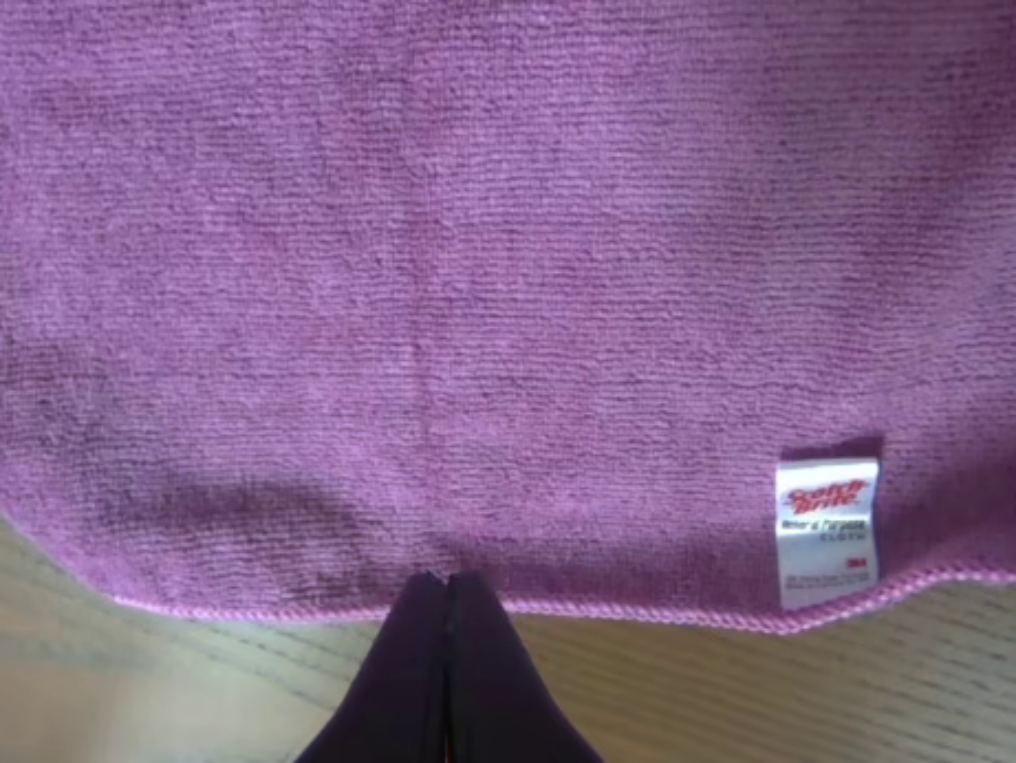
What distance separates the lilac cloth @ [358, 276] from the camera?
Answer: 6.4 inches
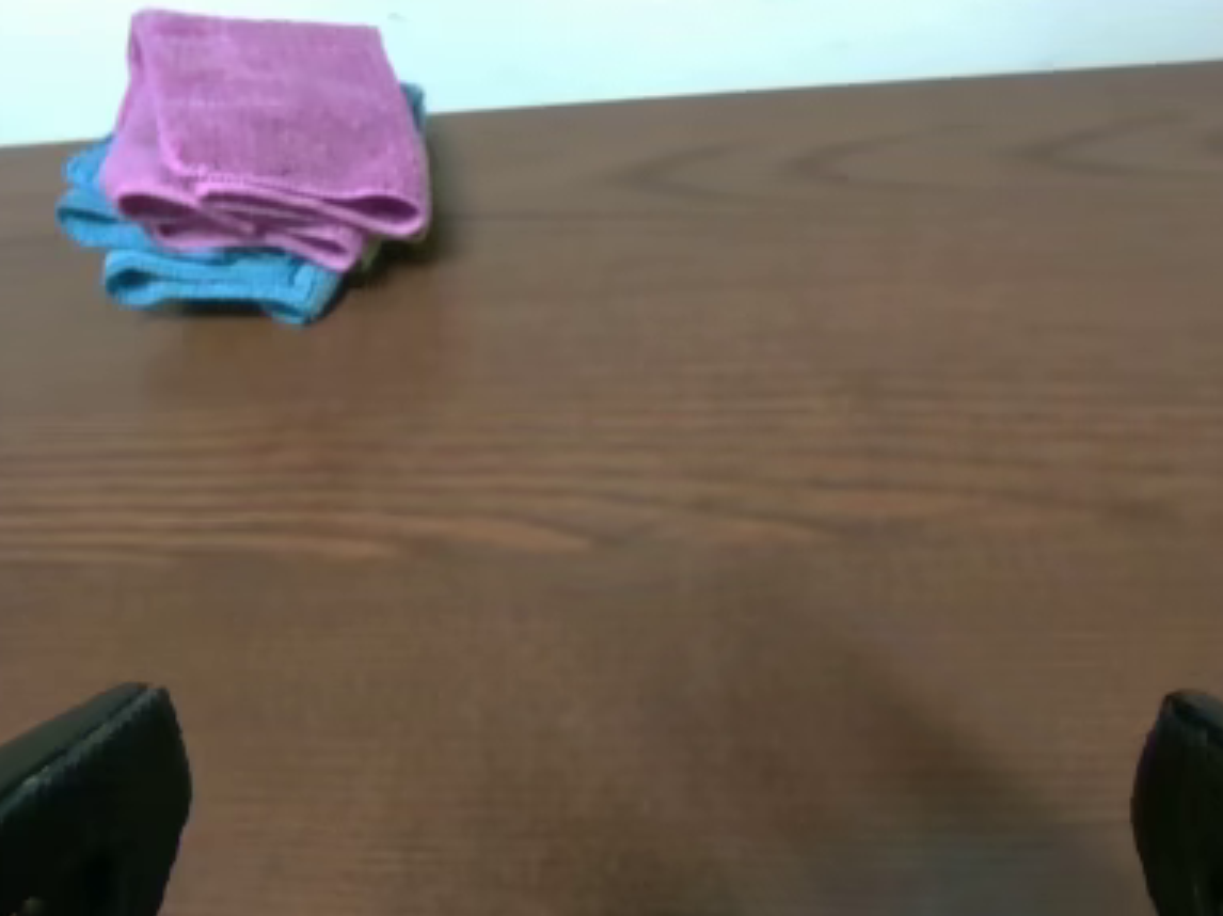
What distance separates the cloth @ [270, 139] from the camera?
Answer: 16.1 inches
